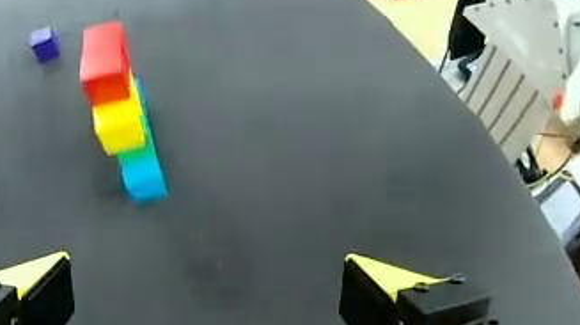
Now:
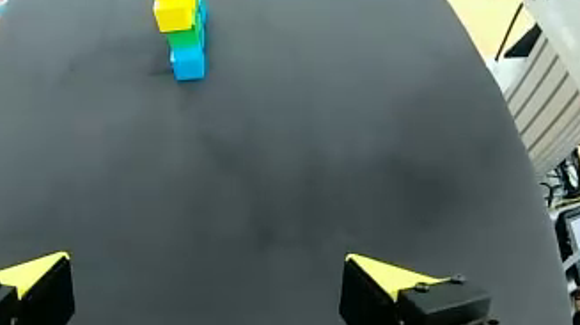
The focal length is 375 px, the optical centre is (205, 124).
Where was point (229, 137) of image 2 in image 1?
[219, 264]
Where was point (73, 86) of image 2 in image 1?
[7, 222]
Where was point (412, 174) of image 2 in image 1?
[428, 251]
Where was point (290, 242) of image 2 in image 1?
out of view
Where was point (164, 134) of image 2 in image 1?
[137, 274]
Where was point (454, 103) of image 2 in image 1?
[447, 156]
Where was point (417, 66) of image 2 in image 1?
[400, 123]
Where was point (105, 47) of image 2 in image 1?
[33, 164]
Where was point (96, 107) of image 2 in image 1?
[43, 249]
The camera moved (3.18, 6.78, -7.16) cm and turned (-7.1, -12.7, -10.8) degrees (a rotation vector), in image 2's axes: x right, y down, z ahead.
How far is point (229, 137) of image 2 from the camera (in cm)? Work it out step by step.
Same point in image 1: (219, 264)
Lens distortion: too large to triangulate
Depth by eye ≈ 35.1 cm
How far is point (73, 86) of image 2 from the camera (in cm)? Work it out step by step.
Same point in image 1: (7, 222)
Lens distortion: too large to triangulate
Depth by eye ≈ 42.7 cm
